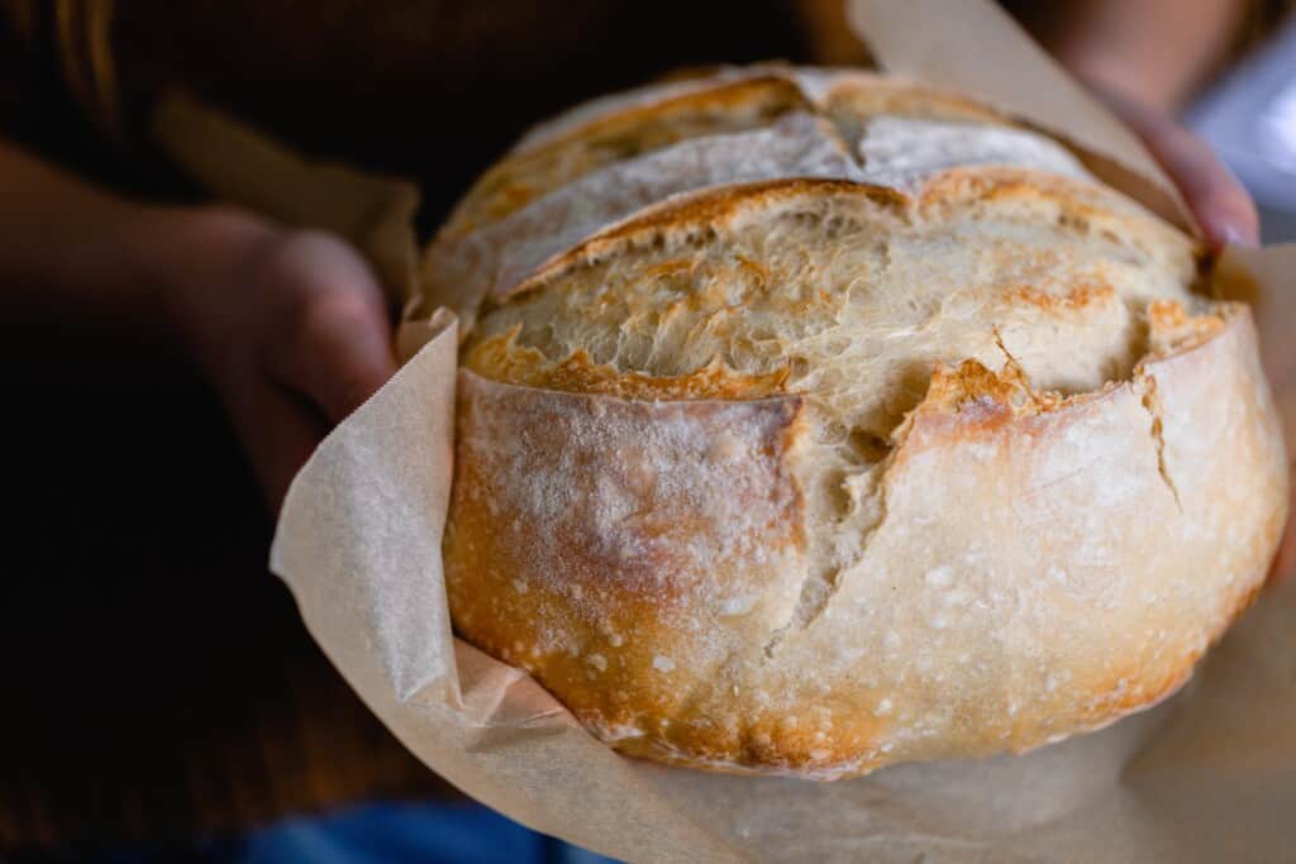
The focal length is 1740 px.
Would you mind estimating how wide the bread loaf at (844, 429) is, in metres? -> 0.230
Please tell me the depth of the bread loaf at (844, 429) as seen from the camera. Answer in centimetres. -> 44.4
